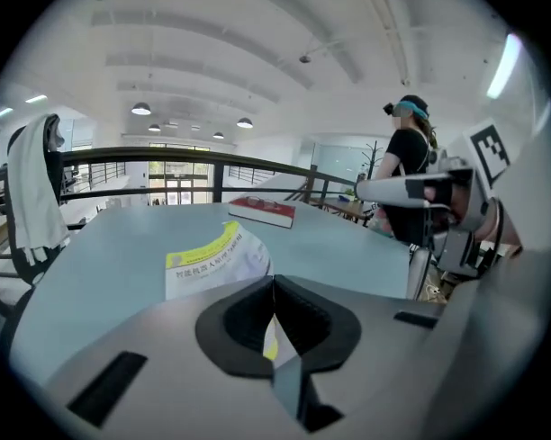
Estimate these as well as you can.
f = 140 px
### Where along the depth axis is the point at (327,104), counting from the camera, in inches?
120 in

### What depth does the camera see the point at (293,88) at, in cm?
320 cm

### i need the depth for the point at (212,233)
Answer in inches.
16 in

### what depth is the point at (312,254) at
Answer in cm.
39 cm

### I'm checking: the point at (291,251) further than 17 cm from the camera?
yes

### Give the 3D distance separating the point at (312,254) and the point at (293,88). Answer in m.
5.12 m

